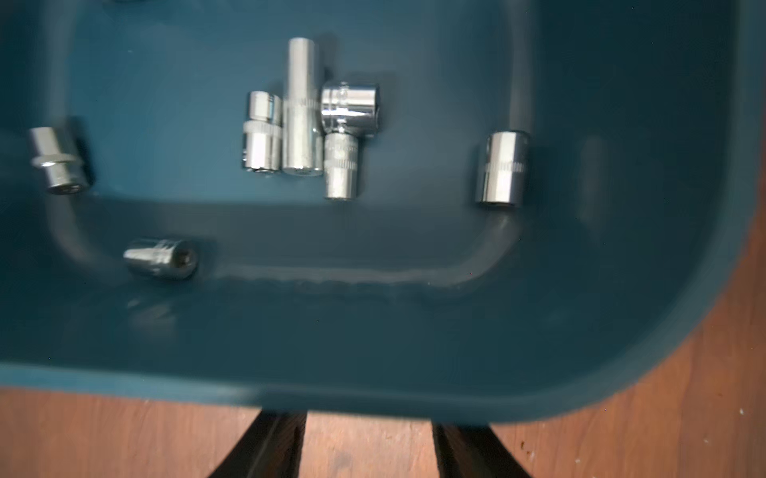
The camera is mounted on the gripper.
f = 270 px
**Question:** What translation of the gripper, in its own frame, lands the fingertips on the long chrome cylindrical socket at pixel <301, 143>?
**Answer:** left by 1.2 in / up by 2.8 in / forward by 1.9 in

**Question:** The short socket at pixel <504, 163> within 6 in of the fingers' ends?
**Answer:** yes

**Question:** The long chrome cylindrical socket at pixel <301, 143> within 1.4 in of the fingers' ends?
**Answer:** no

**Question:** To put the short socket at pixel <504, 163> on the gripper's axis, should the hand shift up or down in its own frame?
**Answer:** up

